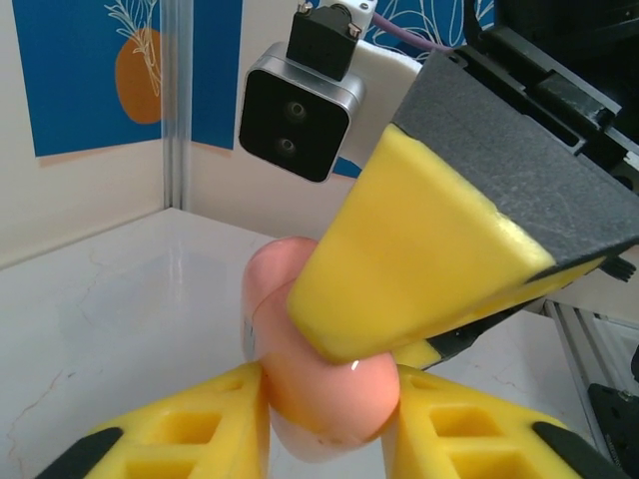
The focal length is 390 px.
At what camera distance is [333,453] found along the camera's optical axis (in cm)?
8.1

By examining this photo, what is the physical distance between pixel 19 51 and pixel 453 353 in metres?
0.617

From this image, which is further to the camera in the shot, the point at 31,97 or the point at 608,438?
the point at 31,97

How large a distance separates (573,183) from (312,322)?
2.17 inches

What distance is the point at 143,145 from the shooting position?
28.44 inches

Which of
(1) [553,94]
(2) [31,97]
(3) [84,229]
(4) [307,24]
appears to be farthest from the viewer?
(3) [84,229]

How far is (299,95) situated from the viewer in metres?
0.141

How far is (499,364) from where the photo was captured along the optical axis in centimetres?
46.8

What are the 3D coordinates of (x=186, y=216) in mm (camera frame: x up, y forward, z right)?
(44, 750, -256)

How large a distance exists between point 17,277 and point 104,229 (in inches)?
8.21

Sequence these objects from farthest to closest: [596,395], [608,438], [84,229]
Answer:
1. [84,229]
2. [596,395]
3. [608,438]

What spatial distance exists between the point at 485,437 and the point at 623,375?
56.6 centimetres

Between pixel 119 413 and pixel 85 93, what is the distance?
1.590ft

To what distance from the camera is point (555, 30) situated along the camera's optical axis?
14.6 centimetres

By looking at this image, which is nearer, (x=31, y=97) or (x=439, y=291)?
(x=439, y=291)

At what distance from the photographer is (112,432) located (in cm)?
6.2

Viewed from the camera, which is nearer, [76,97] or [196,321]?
[196,321]

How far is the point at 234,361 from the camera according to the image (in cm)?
41.1

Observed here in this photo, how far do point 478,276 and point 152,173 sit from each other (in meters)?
0.796

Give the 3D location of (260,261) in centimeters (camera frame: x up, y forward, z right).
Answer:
(-0.5, 8.1, -1.2)

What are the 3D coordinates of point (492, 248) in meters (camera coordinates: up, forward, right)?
(-0.002, 0.061, 0.027)

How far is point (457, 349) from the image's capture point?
0.469ft

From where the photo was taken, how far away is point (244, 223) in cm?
79.5
